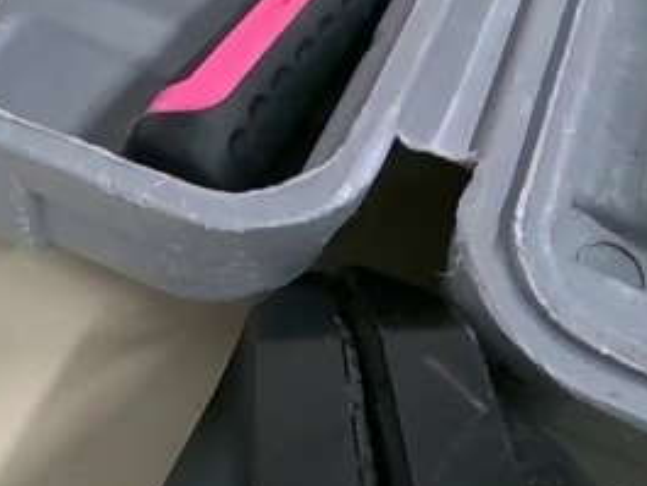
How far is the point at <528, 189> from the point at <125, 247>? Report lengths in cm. about 3.5 cm
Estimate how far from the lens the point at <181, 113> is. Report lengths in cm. about 8.1 cm
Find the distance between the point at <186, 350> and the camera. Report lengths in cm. about 9.8 cm
